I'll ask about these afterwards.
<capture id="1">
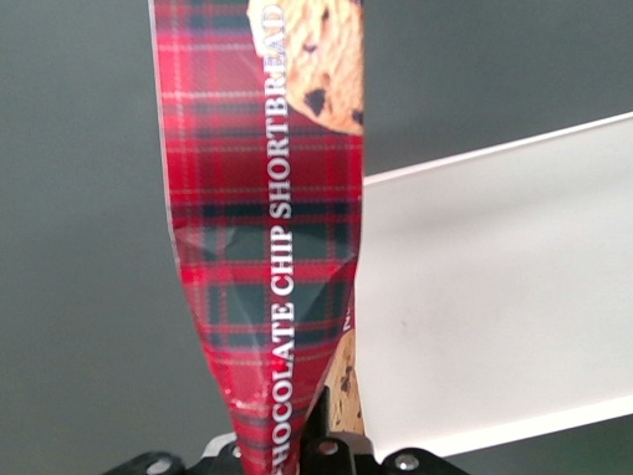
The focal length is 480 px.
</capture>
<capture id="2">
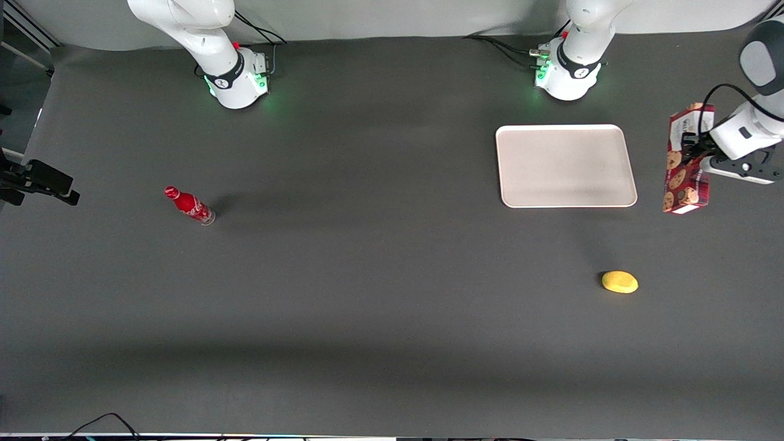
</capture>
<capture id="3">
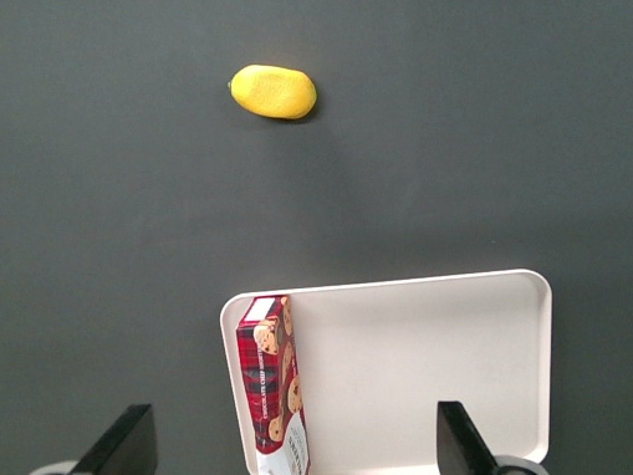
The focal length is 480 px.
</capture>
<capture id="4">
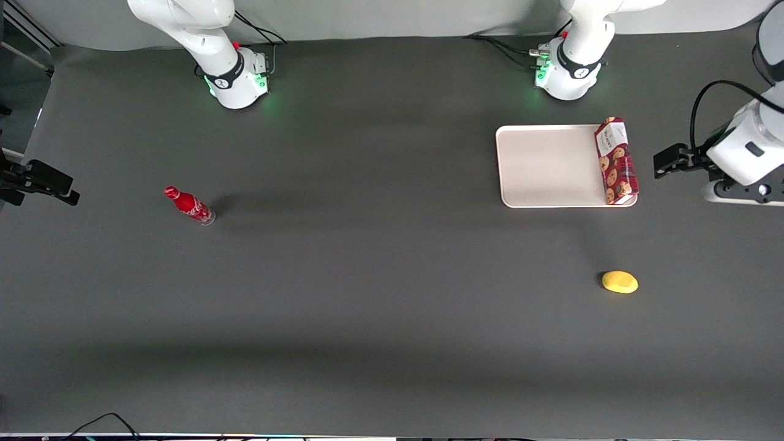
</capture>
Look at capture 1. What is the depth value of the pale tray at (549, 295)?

approximately 40.0 centimeters

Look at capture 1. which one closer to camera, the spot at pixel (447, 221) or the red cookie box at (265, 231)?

the red cookie box at (265, 231)

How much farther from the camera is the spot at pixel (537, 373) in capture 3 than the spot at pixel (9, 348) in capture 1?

14.3 centimeters

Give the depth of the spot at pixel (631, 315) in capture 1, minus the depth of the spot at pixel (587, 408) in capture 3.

-16.1 centimeters

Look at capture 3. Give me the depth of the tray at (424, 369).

approximately 56.7 centimeters

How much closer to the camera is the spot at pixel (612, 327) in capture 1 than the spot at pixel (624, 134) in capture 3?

8.2 centimeters

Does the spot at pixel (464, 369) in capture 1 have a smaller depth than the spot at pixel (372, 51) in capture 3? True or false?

true

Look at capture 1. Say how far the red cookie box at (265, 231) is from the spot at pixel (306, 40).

approximately 3.5 centimeters

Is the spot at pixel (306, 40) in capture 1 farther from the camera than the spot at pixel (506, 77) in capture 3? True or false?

false

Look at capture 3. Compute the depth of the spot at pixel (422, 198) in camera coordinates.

approximately 51.9 centimeters

